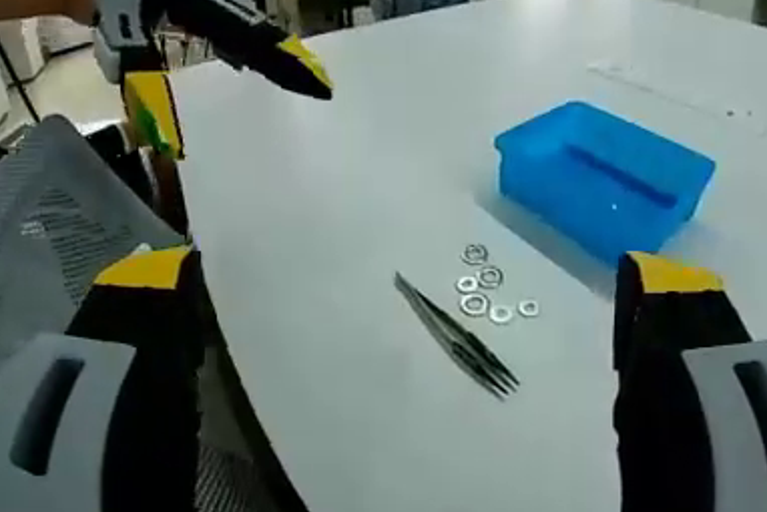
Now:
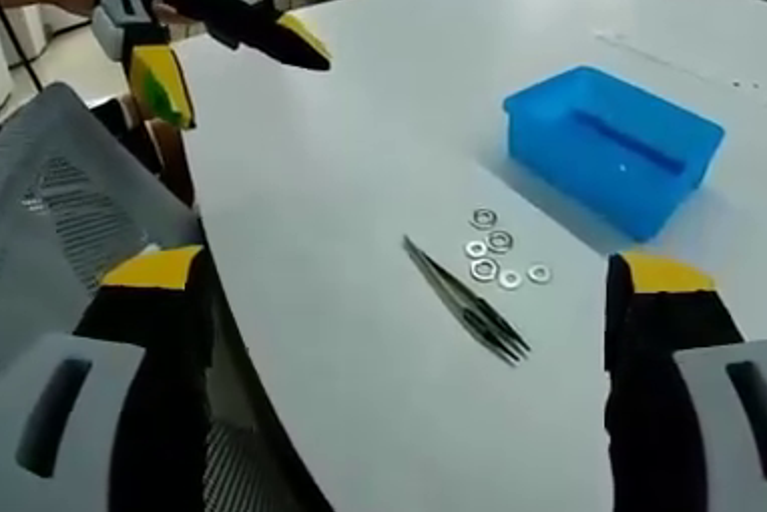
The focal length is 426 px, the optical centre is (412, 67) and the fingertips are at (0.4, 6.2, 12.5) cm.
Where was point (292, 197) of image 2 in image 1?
[287, 232]
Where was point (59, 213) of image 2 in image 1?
[55, 235]
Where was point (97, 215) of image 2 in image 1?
[92, 240]
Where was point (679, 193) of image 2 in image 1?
[670, 227]
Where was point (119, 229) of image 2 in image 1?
[113, 249]
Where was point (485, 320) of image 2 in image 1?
[475, 354]
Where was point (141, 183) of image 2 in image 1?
[136, 212]
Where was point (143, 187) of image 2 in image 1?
[138, 216]
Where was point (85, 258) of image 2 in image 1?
[81, 279]
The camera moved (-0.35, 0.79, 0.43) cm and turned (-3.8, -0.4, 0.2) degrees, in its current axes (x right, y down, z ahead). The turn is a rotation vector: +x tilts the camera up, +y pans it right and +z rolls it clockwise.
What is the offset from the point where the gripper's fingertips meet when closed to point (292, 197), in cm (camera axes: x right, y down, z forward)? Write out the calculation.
In image 1: (287, 232)
Lens distortion: too large to triangulate
Depth by eye ≈ 33.1 cm
Right of the camera ≈ -9.9 cm
Down from the camera ≈ 10.8 cm
Offset = (right, down, depth) - fingertips = (-9.9, 10.8, 33.1) - (0.4, 6.2, 12.5) = (-10.3, 4.6, 20.6) cm
Between the fingers? no
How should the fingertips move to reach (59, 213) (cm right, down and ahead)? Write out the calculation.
In image 1: (55, 235)
Lens distortion: too large to triangulate
Depth by eye ≈ 19.3 cm
Right of the camera ≈ -23.0 cm
Down from the camera ≈ 9.6 cm
Offset = (right, down, depth) - fingertips = (-23.0, 9.6, 19.3) - (0.4, 6.2, 12.5) = (-23.4, 3.4, 6.8) cm
Between the fingers? no
